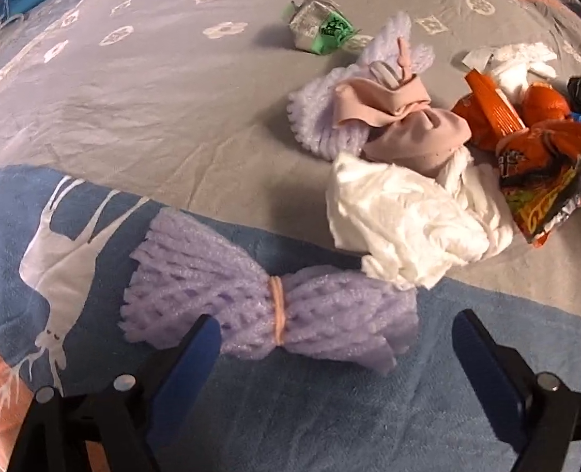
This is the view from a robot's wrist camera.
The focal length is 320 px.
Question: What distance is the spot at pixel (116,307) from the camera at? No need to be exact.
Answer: approximately 14 cm

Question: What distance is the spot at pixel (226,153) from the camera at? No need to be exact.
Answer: approximately 20 cm

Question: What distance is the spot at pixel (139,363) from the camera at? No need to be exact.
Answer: approximately 13 cm

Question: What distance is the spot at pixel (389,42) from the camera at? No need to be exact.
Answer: approximately 19 cm

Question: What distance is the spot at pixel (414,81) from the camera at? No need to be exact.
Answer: approximately 16 cm

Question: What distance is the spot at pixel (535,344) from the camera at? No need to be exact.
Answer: approximately 12 cm

